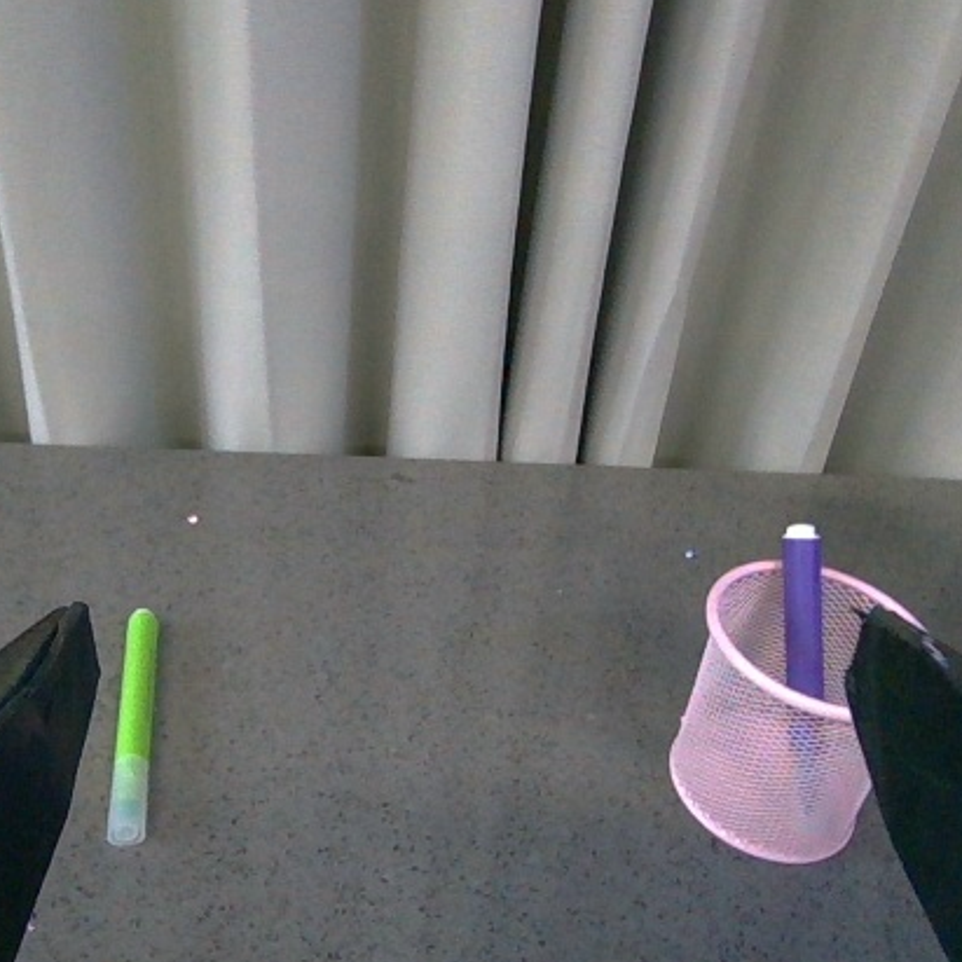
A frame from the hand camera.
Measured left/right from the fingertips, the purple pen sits 17.1 centimeters right.
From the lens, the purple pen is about 39.3 centimeters away.
